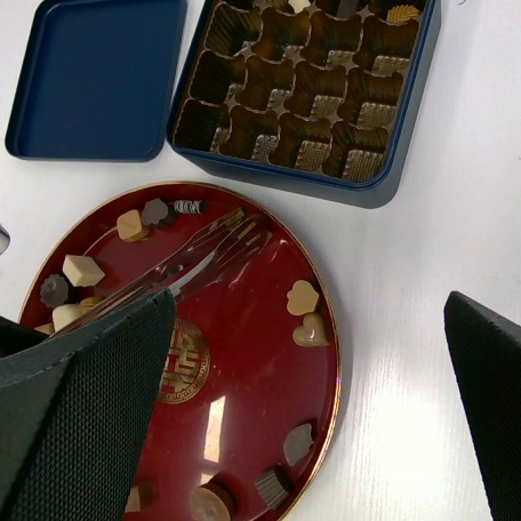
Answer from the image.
Question: Coming at the gold emblem @ <189, 355> from the side opposite the lid @ <99, 66>: is that the left or right in the camera image?
Answer: right

Question: Would tapping the lid @ <99, 66> from the right move it closer to the middle of the image?
Answer: no

